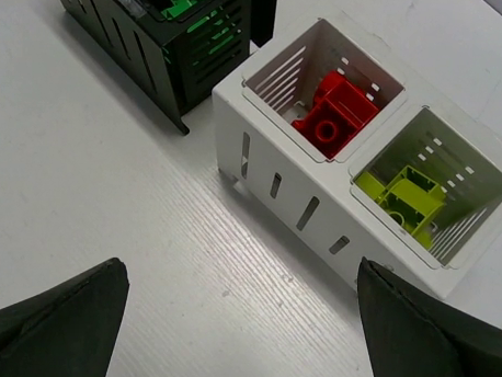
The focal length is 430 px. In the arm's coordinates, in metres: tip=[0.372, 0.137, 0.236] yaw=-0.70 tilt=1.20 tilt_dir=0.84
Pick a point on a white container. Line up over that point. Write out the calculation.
White container: at (419, 130)
Spot straight below the gripper: (236, 323)
Offset right in the picture: about 0.122 m
Offset up in the picture: about 0.121 m
Picture right, in the arm's axes = (cos(yaw), sin(yaw)) = (cos(-0.70), sin(-0.70)) = (0.765, -0.644)
Picture up, in the arm's axes = (-sin(yaw), cos(yaw)) = (0.644, 0.765)
Move = offset right * picture right + offset up * picture up = 0.122 * (0.765, -0.644) + 0.121 * (0.644, 0.765) = (0.171, 0.014) m
New position = tip + move = (0.372, 0.137) + (0.171, 0.014) = (0.543, 0.151) m
Distance to move = sqrt(0.171^2 + 0.014^2) = 0.172 m
Lined up before moving (within 0.02 m)? 0.172 >= 0.02, so no
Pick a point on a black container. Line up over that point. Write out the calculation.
Black container: at (173, 52)
Spot straight below the gripper: (236, 323)
Offset right in the picture: about -0.048 m
Offset up in the picture: about 0.173 m
Picture right, in the arm's axes = (cos(yaw), sin(yaw)) = (cos(-0.70), sin(-0.70)) = (0.765, -0.644)
Picture up, in the arm's axes = (-sin(yaw), cos(yaw)) = (0.644, 0.765)
Move = offset right * picture right + offset up * picture up = -0.048 * (0.765, -0.644) + 0.173 * (0.644, 0.765) = (0.075, 0.163) m
New position = tip + move = (0.372, 0.137) + (0.075, 0.163) = (0.447, 0.300) m
Distance to move = sqrt(0.075^2 + 0.163^2) = 0.179 m
Lined up before moving (within 0.02 m)? 0.179 >= 0.02, so no
